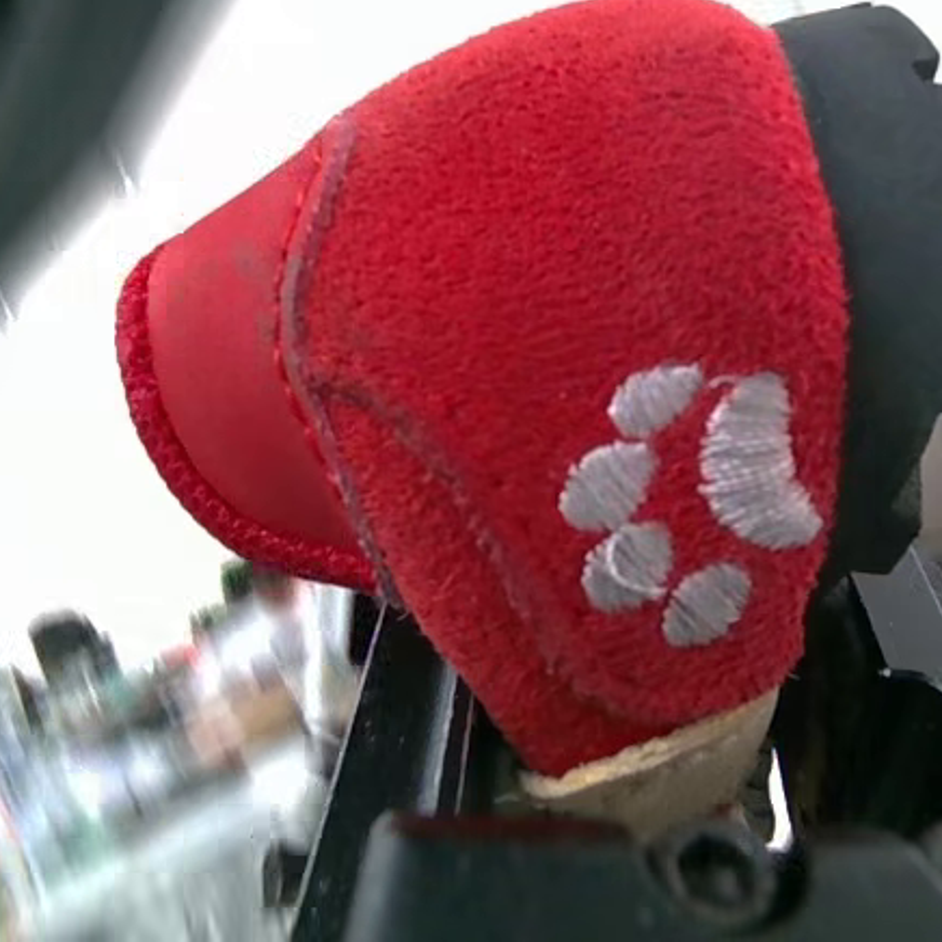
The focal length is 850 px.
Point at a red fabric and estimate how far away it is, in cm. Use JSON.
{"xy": [577, 202], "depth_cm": 5.3}
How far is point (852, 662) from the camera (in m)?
0.07
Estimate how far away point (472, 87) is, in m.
0.06
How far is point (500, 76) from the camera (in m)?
0.06
